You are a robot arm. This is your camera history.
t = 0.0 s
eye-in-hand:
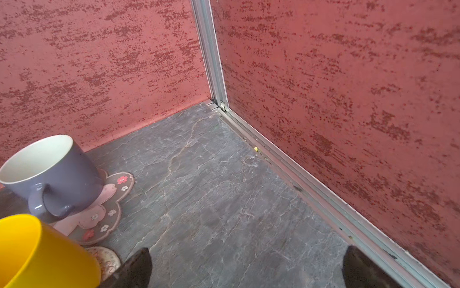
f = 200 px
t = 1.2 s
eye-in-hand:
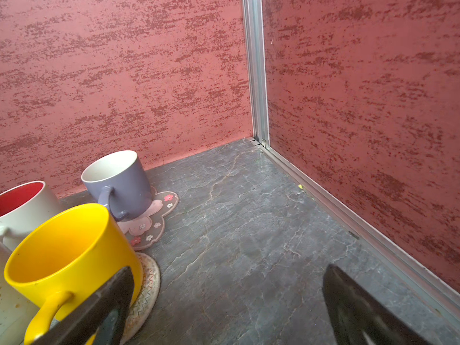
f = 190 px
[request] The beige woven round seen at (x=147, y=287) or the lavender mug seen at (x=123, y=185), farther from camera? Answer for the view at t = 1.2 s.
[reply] The lavender mug.
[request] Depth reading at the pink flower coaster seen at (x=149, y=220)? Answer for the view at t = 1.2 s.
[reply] 0.322 m.
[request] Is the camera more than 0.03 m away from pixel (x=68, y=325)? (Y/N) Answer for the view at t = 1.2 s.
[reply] Y.
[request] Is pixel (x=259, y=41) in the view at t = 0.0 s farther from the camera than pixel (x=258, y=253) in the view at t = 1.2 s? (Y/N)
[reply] Y.
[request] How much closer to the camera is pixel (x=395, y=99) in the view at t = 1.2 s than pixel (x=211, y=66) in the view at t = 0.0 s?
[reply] 0.275 m.
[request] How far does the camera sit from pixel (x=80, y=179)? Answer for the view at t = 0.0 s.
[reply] 0.300 m.
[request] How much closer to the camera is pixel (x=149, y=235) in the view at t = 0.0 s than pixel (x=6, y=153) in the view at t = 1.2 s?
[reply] 0.106 m.
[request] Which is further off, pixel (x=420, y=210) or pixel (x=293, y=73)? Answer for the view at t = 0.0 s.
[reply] Pixel (x=293, y=73).
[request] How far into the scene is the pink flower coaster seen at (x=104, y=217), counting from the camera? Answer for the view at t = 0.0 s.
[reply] 0.305 m.
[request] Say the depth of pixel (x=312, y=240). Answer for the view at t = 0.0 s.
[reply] 0.230 m.
